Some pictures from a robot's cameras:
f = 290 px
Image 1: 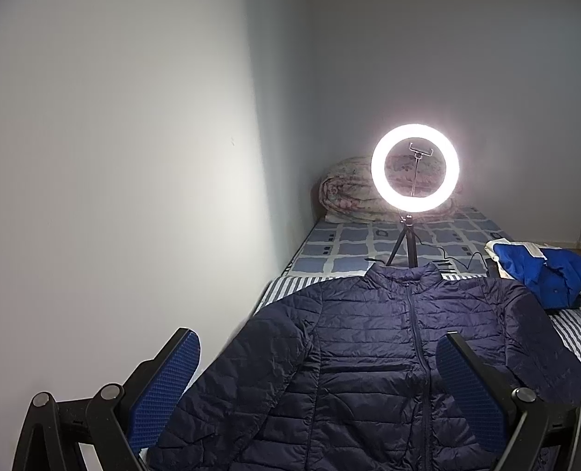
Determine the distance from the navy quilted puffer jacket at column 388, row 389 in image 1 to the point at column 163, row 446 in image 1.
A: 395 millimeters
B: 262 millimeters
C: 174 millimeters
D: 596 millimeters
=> A
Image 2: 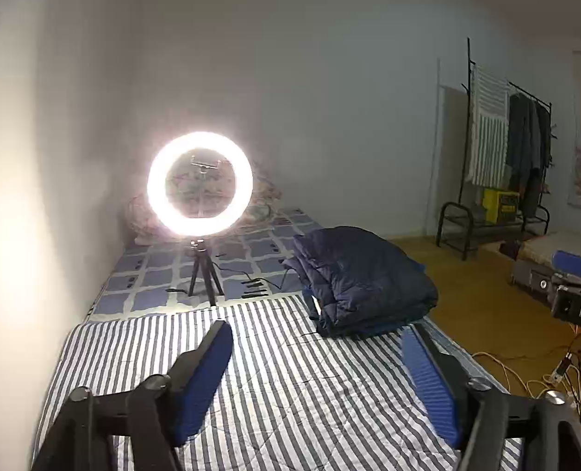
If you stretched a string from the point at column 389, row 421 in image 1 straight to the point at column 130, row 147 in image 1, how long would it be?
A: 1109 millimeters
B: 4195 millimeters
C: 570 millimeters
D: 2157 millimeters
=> C
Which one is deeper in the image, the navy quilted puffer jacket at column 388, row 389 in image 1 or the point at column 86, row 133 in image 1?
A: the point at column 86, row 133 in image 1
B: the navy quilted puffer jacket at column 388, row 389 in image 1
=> B
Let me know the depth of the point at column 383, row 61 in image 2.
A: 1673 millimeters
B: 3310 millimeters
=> A
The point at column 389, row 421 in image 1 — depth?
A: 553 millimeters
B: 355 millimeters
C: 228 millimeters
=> B
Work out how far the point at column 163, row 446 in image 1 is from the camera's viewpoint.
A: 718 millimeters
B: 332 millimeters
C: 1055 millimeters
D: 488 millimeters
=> B
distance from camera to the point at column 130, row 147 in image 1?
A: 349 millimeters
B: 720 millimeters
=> A
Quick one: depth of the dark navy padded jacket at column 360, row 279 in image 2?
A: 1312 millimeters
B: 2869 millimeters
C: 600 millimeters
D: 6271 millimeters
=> C
